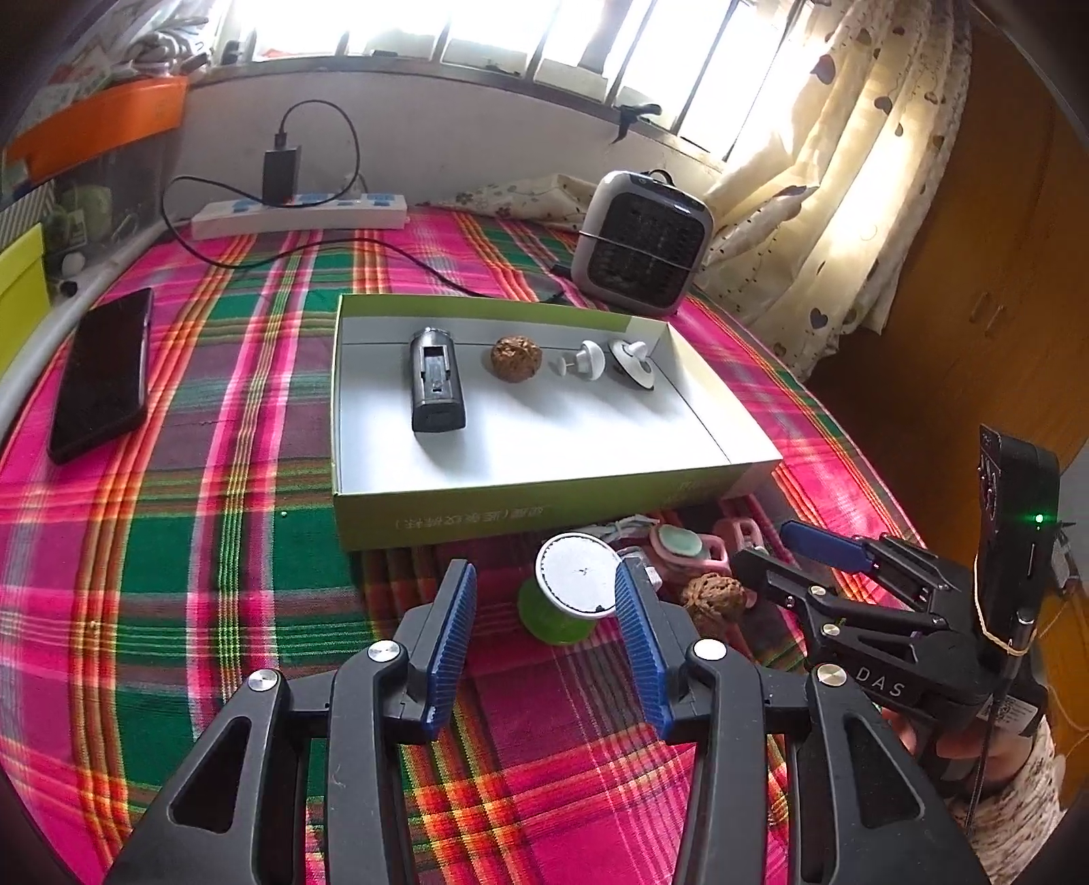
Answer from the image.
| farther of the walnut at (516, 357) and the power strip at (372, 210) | The power strip |
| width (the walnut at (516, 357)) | 3.0 cm |
